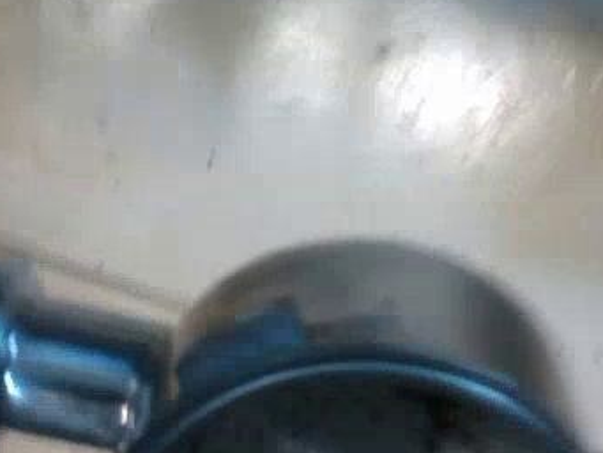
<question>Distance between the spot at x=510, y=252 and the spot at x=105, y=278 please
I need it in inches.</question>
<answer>Close to 4.5 in.</answer>
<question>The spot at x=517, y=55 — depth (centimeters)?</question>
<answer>The camera is 23.5 cm from the spot at x=517, y=55.</answer>
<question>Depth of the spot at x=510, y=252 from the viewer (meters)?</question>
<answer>It's 0.248 m away.</answer>
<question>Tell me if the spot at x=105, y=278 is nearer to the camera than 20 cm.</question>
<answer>no</answer>
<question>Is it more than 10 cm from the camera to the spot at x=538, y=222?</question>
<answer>yes</answer>
